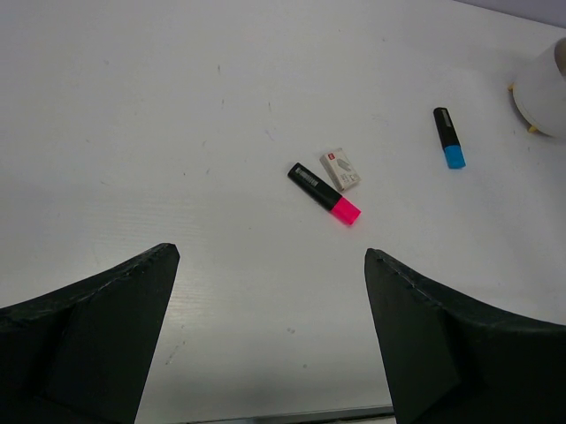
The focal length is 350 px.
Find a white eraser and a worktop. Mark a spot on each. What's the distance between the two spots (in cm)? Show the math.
White eraser: at (340, 169), depth ≈ 45.8 cm
Worktop: at (133, 106), depth ≈ 42.7 cm
Gap in the image plane ≈ 27.1 cm
Depth gap = 45.8 - 42.7 = 3.1 cm
Distance = sqrt(gap in the image plane^2 + depth gap^2) = sqrt(27.1^2 + 3.1^2) = 27.3 cm
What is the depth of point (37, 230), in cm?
35.4
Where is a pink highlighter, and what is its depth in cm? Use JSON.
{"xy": [325, 193], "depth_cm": 43.9}
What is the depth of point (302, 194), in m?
0.448
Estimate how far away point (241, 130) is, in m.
0.455
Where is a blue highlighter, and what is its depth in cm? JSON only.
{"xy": [448, 138], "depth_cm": 53.1}
